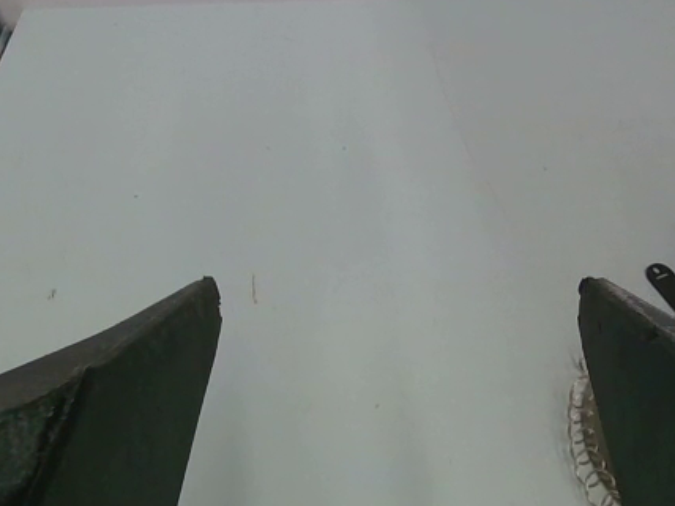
Q: Which object lies further away from the lens, the spot at [227, 96] or the black key at [667, 287]?
A: The spot at [227, 96] lies farther out.
Q: How far is the black key at [667, 287] from the spot at [89, 461]? Give it in cm.
A: Approximately 44.8 cm.
Q: In this photo, does the spot at [543, 93] lie less than 80 cm from the point the shot was taken from? (Y/N)
A: Y
Q: The spot at [21, 334] and the spot at [543, 183]: distance? Give it in cm.
A: About 40.6 cm.
Q: Could you check which is nearer to the camera, the spot at [89, 461] or the spot at [111, 175]?
A: the spot at [89, 461]
Q: Given the spot at [13, 492] and the spot at [543, 183], return the one closer to the camera.
A: The spot at [13, 492], it seems.
Q: Depth estimate for the spot at [21, 334], please. Give it in cm.
A: Roughly 42.9 cm.
